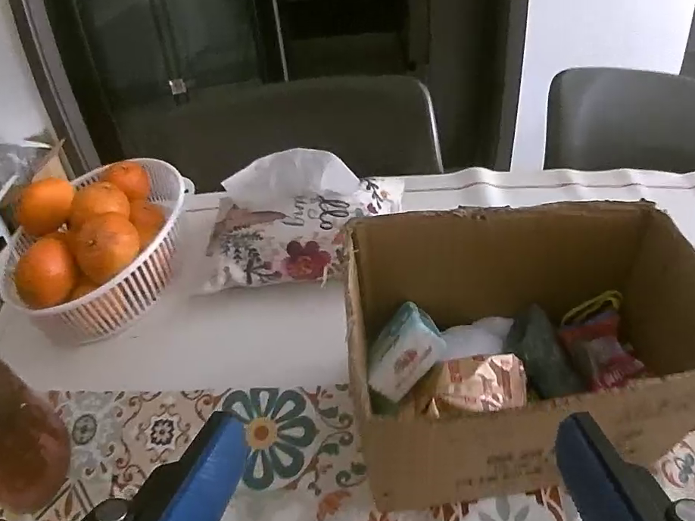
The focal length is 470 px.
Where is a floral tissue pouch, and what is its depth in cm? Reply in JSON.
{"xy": [288, 233], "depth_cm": 44.0}
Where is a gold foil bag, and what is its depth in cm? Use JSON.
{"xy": [477, 381], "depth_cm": 27.9}
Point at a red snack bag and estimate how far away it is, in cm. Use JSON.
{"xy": [598, 359], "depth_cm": 33.2}
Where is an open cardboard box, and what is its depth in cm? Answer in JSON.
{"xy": [481, 461], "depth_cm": 25.1}
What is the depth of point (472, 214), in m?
0.306
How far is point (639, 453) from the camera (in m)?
0.291
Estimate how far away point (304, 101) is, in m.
0.549
